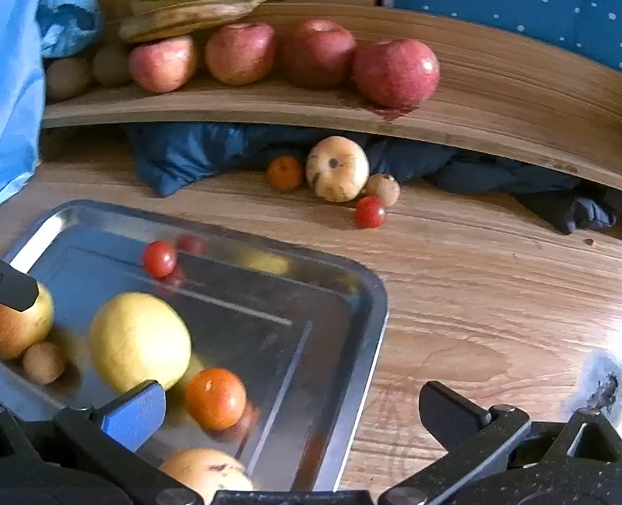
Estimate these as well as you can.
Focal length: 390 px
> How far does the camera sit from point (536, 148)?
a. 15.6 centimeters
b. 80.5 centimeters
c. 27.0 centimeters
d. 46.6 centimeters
c
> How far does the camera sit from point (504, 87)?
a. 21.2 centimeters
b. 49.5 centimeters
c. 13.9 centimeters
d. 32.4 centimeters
d
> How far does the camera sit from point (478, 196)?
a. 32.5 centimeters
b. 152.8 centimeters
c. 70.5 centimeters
a
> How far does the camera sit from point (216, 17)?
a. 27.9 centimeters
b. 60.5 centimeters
a
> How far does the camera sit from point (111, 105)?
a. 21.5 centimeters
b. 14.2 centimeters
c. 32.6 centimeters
c
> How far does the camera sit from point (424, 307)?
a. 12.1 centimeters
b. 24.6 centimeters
b
